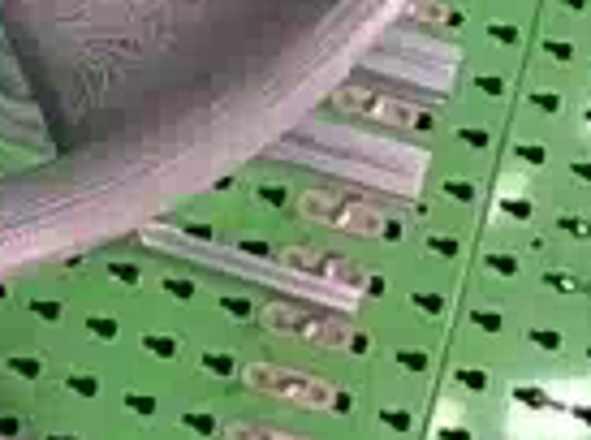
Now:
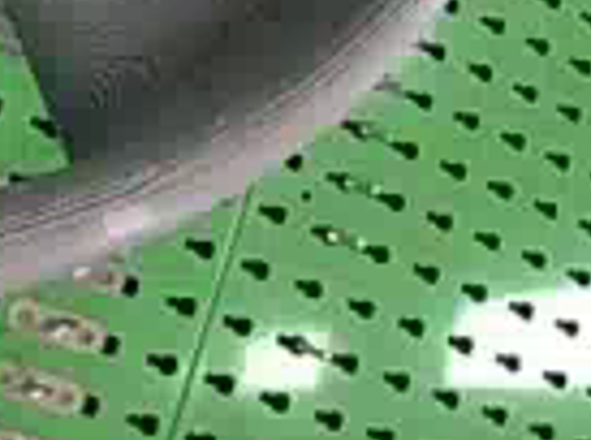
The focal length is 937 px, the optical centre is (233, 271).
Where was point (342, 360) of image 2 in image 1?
[586, 412]
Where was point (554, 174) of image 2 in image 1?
out of view
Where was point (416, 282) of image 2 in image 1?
out of view
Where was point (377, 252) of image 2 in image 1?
out of view
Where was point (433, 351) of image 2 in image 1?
out of view
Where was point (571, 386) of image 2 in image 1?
out of view
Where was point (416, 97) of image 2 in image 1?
out of view
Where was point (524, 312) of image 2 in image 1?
out of view
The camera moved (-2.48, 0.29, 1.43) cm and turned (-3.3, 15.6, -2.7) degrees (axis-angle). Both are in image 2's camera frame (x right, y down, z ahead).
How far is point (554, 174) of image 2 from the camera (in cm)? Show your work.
Same point in image 1: out of view, so can't triangulate
Depth ≈ 87.5 cm
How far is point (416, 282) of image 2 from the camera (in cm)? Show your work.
Same point in image 1: out of view, so can't triangulate
Depth ≈ 82.2 cm
